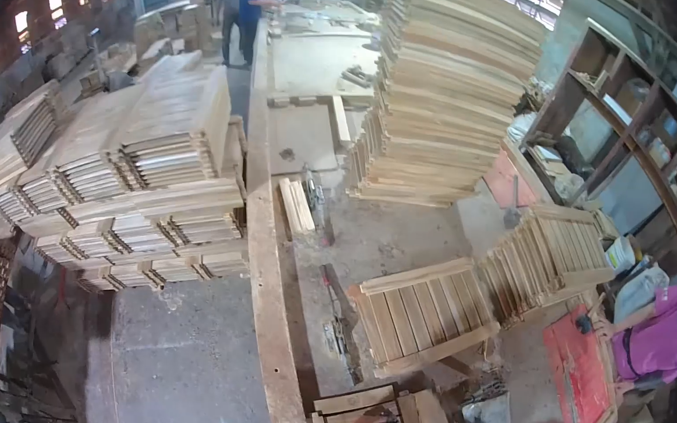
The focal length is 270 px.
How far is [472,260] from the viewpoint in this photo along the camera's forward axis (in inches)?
36.78

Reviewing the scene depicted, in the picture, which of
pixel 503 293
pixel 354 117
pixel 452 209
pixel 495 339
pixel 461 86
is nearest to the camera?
pixel 461 86

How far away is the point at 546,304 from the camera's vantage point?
671mm

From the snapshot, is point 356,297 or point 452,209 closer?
point 356,297

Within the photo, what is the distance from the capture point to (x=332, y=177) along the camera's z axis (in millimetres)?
1114

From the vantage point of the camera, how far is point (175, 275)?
1286mm

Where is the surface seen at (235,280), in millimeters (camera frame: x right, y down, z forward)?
(-628, 412, 1540)

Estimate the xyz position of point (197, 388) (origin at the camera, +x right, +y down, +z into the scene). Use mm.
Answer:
(-782, 954, 1109)

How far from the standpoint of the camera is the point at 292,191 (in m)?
1.022

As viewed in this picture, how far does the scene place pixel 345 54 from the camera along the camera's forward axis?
6.823 ft

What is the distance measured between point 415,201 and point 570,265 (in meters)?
0.665

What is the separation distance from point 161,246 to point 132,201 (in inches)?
12.50

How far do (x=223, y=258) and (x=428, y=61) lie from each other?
49.47 inches

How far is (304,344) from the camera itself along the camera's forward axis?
72.4 centimetres

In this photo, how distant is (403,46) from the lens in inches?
23.71

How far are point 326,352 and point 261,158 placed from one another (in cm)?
78.6

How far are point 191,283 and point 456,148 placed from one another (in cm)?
162.4

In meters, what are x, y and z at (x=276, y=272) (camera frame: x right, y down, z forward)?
(-0.190, 0.185, 0.802)

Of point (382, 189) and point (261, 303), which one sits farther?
point (382, 189)

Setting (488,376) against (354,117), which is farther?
(354,117)

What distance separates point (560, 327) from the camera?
80.2 centimetres

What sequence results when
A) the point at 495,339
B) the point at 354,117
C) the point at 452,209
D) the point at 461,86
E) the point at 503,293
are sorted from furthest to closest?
the point at 354,117, the point at 452,209, the point at 503,293, the point at 495,339, the point at 461,86

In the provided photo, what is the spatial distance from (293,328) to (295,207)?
0.431m
